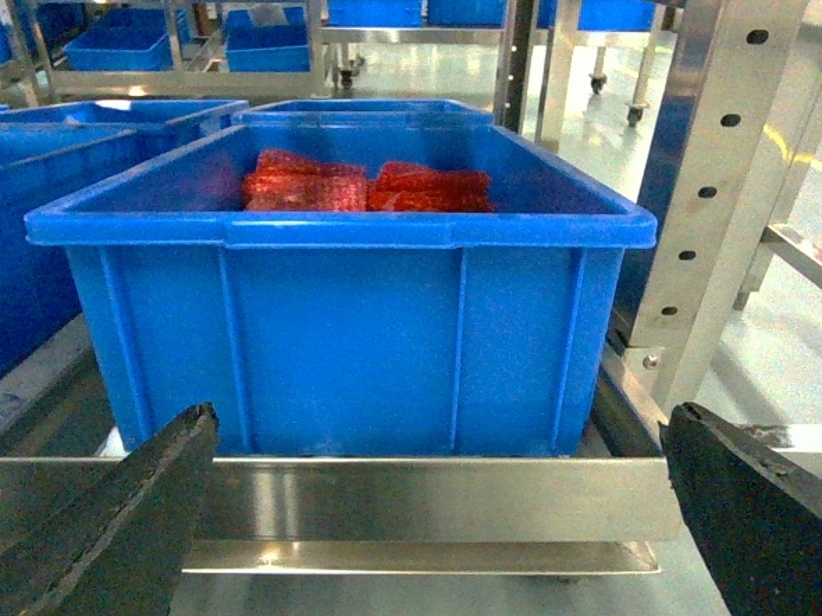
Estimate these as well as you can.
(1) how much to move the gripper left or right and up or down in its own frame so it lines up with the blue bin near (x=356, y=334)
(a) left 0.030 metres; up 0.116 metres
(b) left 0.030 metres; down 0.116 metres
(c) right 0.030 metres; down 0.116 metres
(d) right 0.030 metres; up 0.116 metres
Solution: b
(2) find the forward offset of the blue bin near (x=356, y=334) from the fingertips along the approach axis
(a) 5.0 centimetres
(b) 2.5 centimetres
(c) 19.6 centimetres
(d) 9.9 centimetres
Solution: c
